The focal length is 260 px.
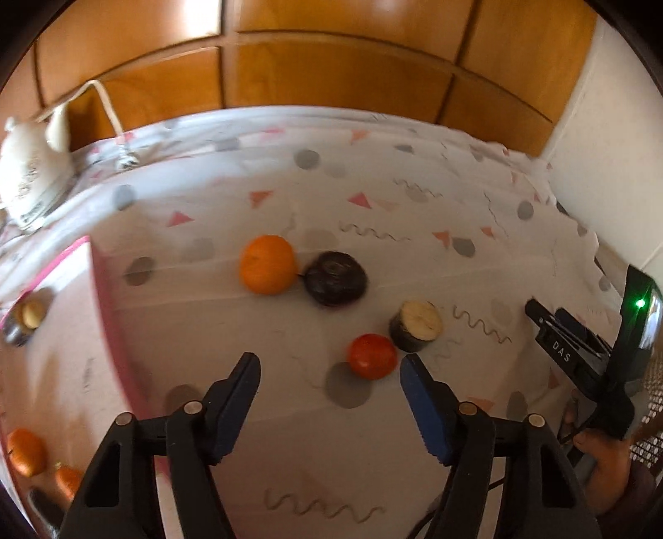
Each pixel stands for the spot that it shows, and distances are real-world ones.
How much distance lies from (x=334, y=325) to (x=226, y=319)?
74 mm

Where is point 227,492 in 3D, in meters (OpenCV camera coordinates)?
(-0.058, 0.115, 0.101)

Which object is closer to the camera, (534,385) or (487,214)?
(534,385)

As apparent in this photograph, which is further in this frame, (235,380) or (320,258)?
(320,258)

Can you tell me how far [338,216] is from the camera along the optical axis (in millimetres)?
236

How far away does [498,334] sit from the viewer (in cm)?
18.8

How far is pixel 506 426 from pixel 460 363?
0.364ft

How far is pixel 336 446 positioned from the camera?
12.8 centimetres

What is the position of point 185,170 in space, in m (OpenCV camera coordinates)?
(-0.159, -0.131, 0.226)

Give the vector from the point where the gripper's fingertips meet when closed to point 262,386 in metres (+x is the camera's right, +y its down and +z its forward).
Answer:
(-0.040, 0.024, 0.012)

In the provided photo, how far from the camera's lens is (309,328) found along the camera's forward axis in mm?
169

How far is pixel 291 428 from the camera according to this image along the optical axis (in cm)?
13.1

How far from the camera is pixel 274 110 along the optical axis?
31.5 cm

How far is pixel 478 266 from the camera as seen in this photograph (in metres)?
0.227

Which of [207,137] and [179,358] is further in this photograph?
[207,137]

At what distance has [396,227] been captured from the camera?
0.240 metres

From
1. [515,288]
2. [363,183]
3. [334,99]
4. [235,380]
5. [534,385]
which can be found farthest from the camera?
[334,99]

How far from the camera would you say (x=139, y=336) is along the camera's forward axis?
0.141 m

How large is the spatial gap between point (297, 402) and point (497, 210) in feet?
1.109

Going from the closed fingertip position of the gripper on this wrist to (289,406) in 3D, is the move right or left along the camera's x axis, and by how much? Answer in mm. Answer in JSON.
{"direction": "left", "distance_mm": 24}

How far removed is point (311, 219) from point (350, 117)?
248 mm

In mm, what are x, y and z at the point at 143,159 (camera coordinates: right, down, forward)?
(-267, -186, 258)

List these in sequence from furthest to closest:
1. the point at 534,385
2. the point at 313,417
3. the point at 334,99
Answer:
the point at 334,99 > the point at 534,385 > the point at 313,417

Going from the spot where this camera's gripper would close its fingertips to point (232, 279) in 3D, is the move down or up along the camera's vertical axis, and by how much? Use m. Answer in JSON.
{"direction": "up", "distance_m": 0.042}

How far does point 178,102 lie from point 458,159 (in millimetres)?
448

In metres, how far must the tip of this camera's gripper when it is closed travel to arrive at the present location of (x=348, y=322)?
0.048

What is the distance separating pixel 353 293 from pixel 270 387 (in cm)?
8.1
